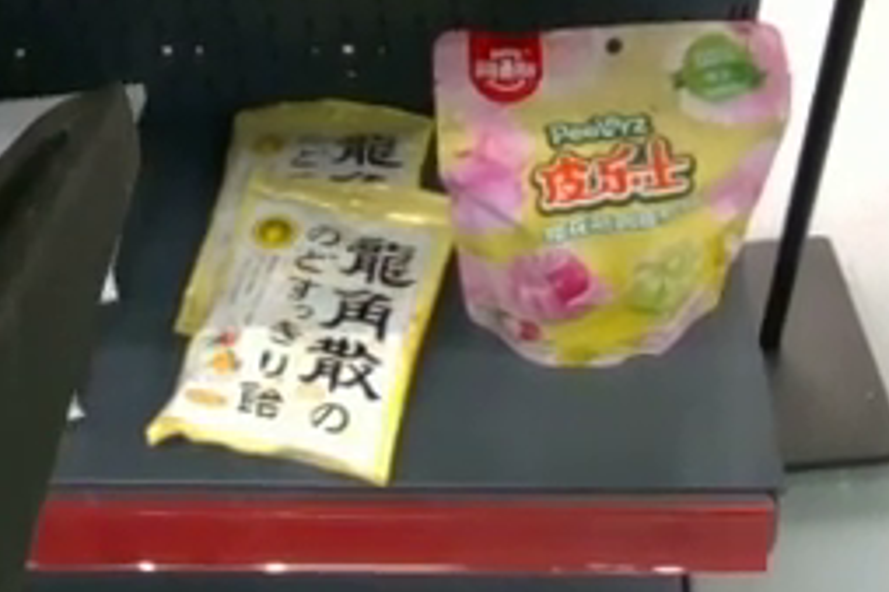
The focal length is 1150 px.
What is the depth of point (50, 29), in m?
0.772
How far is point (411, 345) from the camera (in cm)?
65.0
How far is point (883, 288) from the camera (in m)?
1.319
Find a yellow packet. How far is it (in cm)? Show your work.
Pixel: (320, 288)
Endpoints: (220, 297), (415, 350)
Apparent size = √((415 − 220)² + (350 − 297)²) = 202 px
True size ≈ 11.8 cm
Distance = focal length × true size / apparent size = 1150 × 11.8 / 202 = 67.2 cm
